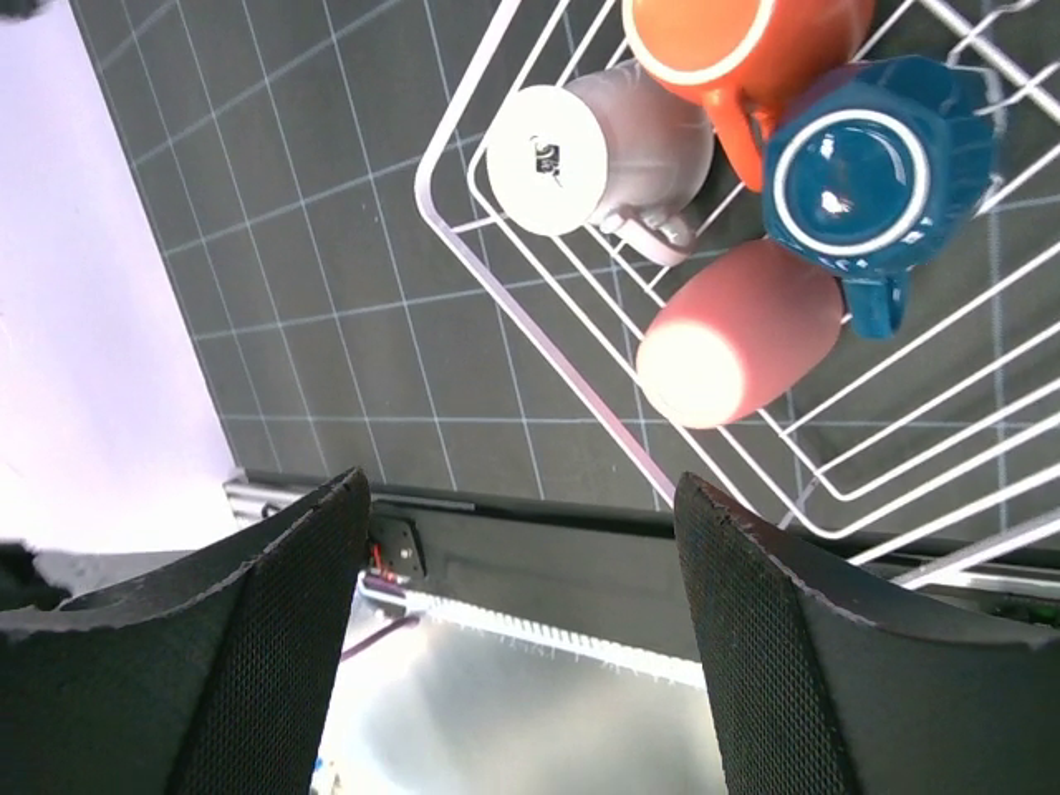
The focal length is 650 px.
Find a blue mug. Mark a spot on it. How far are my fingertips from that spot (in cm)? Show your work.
Where the fingertips would meet: at (520, 475), depth ≈ 14.9 cm
Blue mug: at (881, 158), depth ≈ 20.5 cm
Forward = object depth - fingertip depth = 20.5 - 14.9 = 5.6 cm
Right of the fingertips ≈ 11.5 cm
Down from the fingertips ≈ -9.4 cm
Straight-line distance = √(forward² + right² + down²) = √(5.6² + 11.5² + (-9.4)²) = 15.9 cm
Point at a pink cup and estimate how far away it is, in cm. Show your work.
Pixel: (752, 323)
Edges: (690, 280), (784, 389)
Size in pixels = √((784 - 690)² + (389 - 280)²) = 144 px
Physical size ≈ 6.6 cm
Depth = focal length · physical size / size in pixels = 650 · 6.6 / 144 = 29.8 cm
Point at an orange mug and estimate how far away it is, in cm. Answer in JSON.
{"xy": [734, 57], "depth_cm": 22.9}
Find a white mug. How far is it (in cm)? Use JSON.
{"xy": [605, 149], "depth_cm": 27.9}
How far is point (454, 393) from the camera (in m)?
0.57
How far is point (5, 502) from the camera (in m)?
0.73
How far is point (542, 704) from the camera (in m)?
0.64
